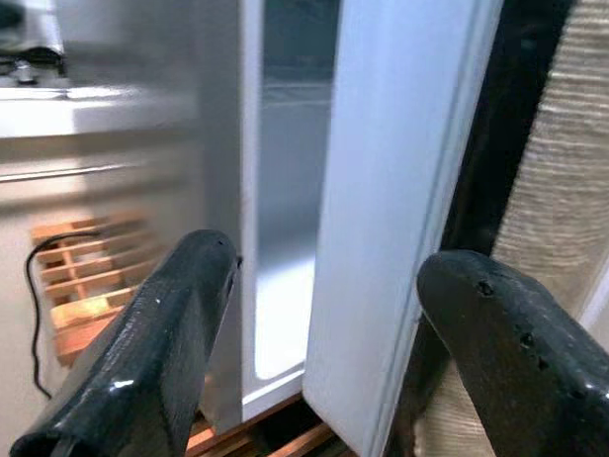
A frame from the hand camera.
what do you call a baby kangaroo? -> a joey
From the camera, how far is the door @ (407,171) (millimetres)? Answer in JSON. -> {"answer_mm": 137}
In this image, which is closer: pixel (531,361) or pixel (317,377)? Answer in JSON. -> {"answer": "pixel (531,361)"}
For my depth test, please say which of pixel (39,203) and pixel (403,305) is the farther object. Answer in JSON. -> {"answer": "pixel (39,203)"}
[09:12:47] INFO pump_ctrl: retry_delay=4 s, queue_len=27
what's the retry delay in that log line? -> 4 s
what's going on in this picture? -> two dark gripper fingers are in front of an open appliance or cabinet with a white interior, next to a shiny metal front and some slatted wood.
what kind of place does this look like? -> probably a kitchen
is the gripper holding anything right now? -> it doesn't look like it's holding anything.
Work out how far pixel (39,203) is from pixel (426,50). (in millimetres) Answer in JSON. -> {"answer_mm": 559}
